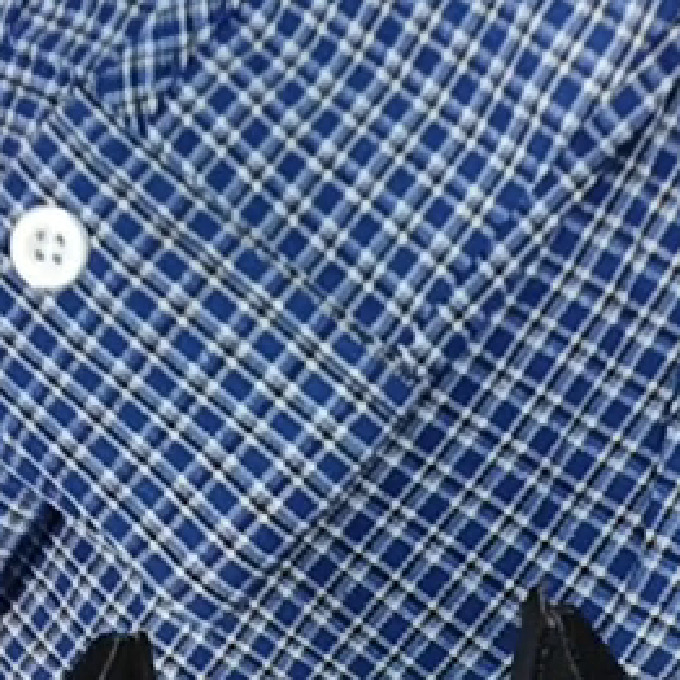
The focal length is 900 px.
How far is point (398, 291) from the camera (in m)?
0.13
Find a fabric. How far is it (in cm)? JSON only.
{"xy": [569, 48], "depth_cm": 12.4}
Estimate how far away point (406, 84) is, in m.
0.13
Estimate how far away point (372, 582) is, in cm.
13.2
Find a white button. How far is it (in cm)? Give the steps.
Location: (50, 240)
Edges: (50, 206), (50, 291)
Apparent size = 291 - 206 = 85 px
True size ≈ 1.3 cm
Depth = focal length × true size / apparent size = 900 × 1.3 / 85 = 13.8 cm
